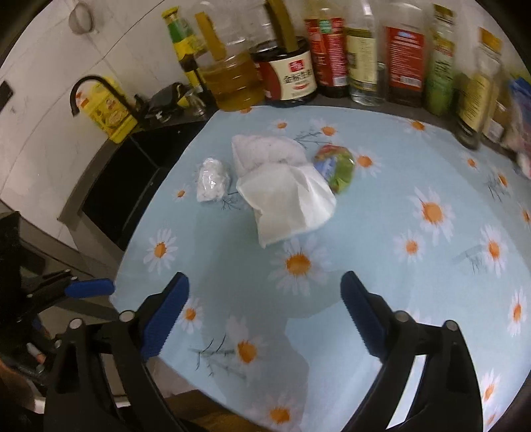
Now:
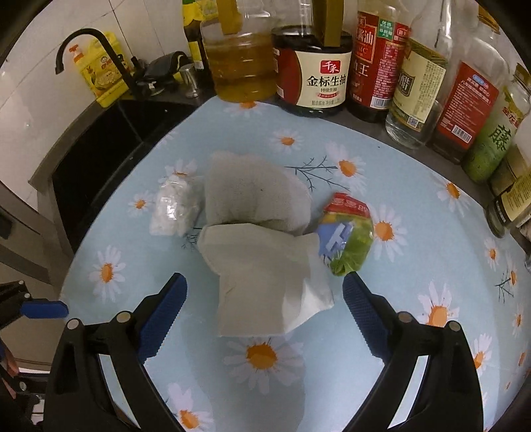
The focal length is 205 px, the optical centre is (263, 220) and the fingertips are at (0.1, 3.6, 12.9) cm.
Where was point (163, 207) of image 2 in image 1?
[205, 178]
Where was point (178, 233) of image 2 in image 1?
[218, 196]
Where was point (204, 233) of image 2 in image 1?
[240, 181]
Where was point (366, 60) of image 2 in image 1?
[320, 53]
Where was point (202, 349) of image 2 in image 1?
[251, 274]
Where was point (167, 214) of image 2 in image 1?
[209, 182]
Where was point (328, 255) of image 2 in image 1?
[325, 178]
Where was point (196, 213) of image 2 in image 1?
[228, 182]
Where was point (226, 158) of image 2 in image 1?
[243, 137]
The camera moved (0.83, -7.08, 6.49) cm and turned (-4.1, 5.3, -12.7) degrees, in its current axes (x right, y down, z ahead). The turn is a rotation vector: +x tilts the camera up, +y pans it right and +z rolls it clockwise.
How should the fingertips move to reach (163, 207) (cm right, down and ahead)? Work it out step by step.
In image 1: (205, 178)
Lens distortion: small
Corrected for the turn = (205, 178) rotated by (4.1, -5.3, 12.7) degrees = (196, 147)
Disparity in y = 147 - 207 = -60 px
Pixels from centre = 147 - 220 = -73 px
Depth = (focal length * move down - pixels from centre * move ahead) / disparity = (205 * (-7.08) - (-73) * 6.49) / (-60) = (-1451.4 - (-473.77)) / (-60) = -977.63 / (-60) = 16.3 cm
Right of the camera ~ -8.7 cm
Down from the camera ~ -1.1 cm
From the fingertips = (right, down, depth) - fingertips = (-8.7, -1.1, 16.3) - (0.1, 3.6, 12.9) = (-8.8, -4.7, 3.4) cm
Between the fingers? no
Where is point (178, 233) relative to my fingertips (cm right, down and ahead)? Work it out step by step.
In image 1: (218, 196)
Lens distortion: small
Corrected for the turn = (218, 196) rotated by (4.1, -5.3, 12.7) degrees = (205, 168)
Disparity in y = 168 - 233 = -65 px
Pixels from centre = 168 - 220 = -52 px
Depth = (focal length * move down - pixels from centre * move ahead) / disparity = (205 * (-7.08) - (-52) * 6.49) / (-65) = (-1451.4 - (-337.48)) / (-65) = -1113.92 / (-65) = 17.1 cm
Right of the camera ~ -7.6 cm
Down from the camera ~ 1.1 cm
From the fingertips = (right, down, depth) - fingertips = (-7.6, 1.1, 17.1) - (0.1, 3.6, 12.9) = (-7.7, -2.5, 4.2) cm
Between the fingers? no
